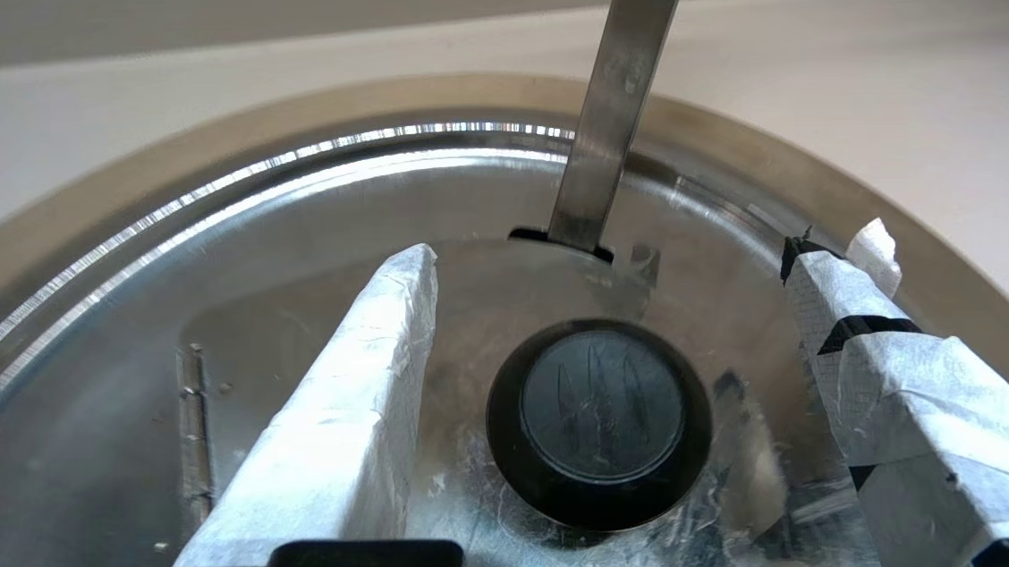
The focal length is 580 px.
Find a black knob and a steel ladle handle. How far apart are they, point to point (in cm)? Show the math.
Black knob: pixel (601, 420), depth ≈ 10.6 cm
Steel ladle handle: pixel (619, 93), depth ≈ 14.2 cm
Offset in the image plane ≈ 7.3 cm
Depth offset = 14.2 - 10.6 = 3.6 cm
Straight-line distance = √(offset in the image plane² + depth offset²) = √(7.3² + 3.6²) = 8.1 cm
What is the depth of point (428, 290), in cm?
11.0
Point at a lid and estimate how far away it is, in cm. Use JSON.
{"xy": [288, 218], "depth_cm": 16.7}
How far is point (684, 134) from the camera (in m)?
0.186
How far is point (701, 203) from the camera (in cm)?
17.2
